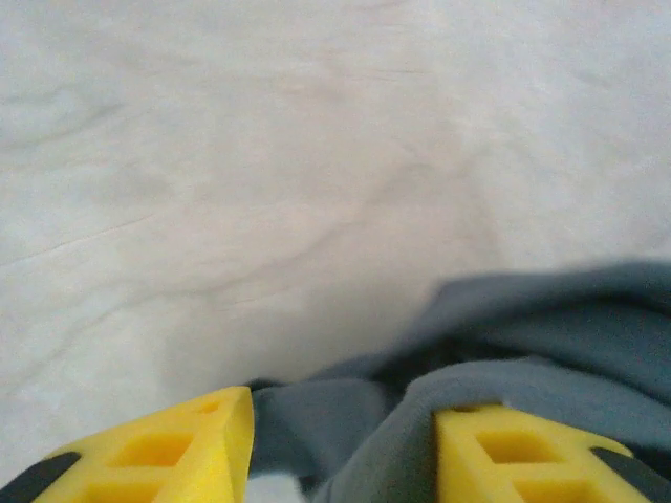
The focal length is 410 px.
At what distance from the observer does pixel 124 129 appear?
0.795 feet

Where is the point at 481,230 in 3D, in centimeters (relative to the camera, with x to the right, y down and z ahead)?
(11.2, -1.7, 30.2)

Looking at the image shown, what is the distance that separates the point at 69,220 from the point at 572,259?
352 millimetres

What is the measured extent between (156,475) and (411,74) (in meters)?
0.303

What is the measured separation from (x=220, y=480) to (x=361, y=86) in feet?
0.890

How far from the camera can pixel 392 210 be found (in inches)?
11.21

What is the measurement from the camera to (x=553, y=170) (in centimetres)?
32.7

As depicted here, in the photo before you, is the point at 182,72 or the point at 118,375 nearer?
the point at 118,375

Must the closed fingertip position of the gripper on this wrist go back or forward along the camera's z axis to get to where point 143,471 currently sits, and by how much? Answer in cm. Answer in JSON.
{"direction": "back", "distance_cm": 3.4}

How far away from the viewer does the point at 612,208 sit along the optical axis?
34.0cm

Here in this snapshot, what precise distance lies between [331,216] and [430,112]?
4.37 inches

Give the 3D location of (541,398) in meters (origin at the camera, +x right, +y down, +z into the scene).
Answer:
(0.039, 0.027, 0.075)

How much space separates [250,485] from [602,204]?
33.9 cm

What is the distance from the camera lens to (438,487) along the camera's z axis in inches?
3.00

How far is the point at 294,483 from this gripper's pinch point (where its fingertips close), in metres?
0.186

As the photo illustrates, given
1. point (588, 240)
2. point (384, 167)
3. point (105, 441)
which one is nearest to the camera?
point (105, 441)

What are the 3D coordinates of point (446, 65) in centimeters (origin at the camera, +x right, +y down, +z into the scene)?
(8.8, -14.2, 30.9)

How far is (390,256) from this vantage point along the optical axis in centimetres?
28.0

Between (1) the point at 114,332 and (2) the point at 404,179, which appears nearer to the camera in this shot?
(1) the point at 114,332

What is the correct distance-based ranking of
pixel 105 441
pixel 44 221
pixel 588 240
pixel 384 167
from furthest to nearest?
1. pixel 588 240
2. pixel 384 167
3. pixel 44 221
4. pixel 105 441

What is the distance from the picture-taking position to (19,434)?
0.698ft

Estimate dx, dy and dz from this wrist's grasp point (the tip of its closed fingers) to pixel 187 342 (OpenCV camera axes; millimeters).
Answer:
(-84, 17, 147)

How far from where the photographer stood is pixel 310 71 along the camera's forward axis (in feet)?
0.913

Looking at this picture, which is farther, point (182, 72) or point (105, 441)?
point (182, 72)

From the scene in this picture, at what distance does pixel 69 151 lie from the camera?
23.3cm

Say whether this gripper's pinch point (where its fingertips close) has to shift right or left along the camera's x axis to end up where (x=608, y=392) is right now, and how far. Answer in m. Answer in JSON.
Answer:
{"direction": "right", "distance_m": 0.053}
